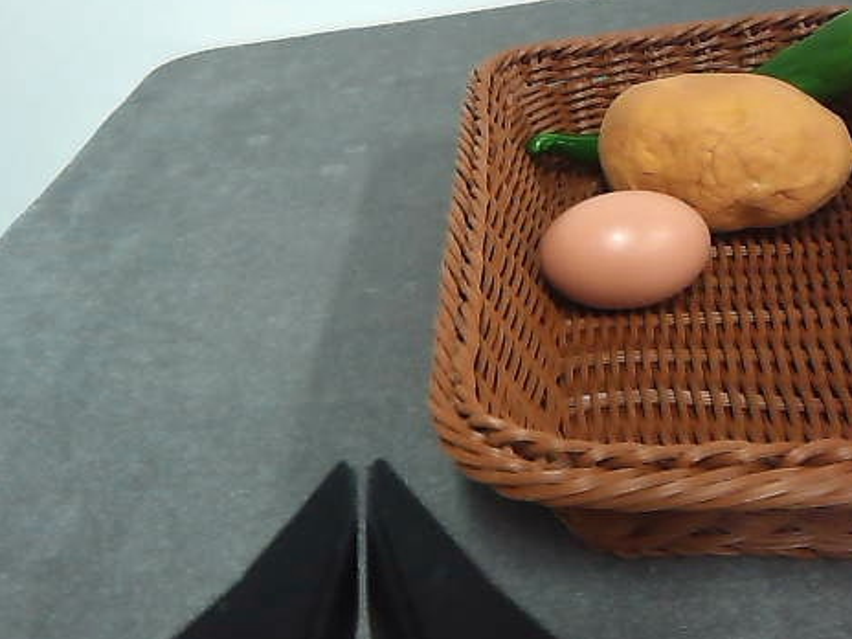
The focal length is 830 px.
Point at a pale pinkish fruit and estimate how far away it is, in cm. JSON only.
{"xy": [625, 248], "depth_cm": 29.2}
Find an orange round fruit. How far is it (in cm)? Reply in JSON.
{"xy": [729, 147], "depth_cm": 30.7}
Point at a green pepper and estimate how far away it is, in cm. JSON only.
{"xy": [849, 46], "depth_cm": 34.3}
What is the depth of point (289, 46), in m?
0.713
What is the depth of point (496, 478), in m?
0.199
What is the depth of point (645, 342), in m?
0.297
